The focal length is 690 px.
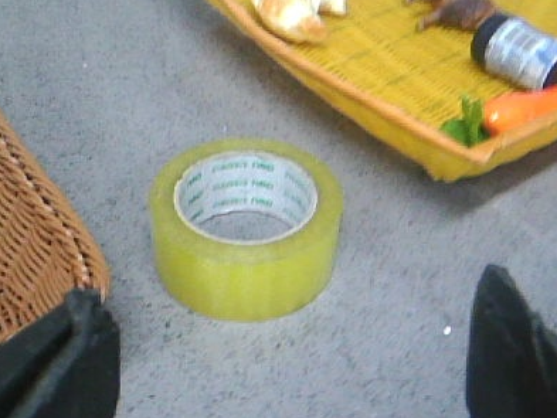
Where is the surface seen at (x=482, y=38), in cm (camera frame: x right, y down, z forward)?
(17.0, -14.1, 56.9)

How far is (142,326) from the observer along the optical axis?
1.273ft

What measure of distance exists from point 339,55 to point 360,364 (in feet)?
1.028

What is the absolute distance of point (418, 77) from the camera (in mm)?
579

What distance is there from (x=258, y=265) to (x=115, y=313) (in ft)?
0.295

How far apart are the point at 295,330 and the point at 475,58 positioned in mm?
318

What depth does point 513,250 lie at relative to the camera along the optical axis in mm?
440

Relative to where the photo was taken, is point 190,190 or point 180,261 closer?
point 180,261

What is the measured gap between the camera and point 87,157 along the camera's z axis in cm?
49.5

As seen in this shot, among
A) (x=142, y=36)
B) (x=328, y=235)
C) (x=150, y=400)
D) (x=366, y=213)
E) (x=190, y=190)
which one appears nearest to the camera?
(x=150, y=400)

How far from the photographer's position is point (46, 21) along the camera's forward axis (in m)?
0.637

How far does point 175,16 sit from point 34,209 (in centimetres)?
34.8

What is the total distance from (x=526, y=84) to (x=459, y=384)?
0.283 metres

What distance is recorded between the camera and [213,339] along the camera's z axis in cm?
38.5

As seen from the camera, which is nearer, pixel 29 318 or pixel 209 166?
pixel 29 318

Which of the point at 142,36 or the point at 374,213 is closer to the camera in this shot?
the point at 374,213

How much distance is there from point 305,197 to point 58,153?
0.190 m

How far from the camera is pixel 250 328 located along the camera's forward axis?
15.37 inches

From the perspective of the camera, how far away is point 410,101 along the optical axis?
552mm

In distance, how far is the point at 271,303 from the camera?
1.266 ft

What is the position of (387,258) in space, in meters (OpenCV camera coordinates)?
(0.068, 0.031, 0.433)

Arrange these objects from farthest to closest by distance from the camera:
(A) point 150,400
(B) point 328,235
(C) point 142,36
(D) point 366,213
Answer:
(C) point 142,36, (D) point 366,213, (B) point 328,235, (A) point 150,400

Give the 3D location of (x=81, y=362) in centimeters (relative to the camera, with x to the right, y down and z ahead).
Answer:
(-2.6, 2.0, 9.4)
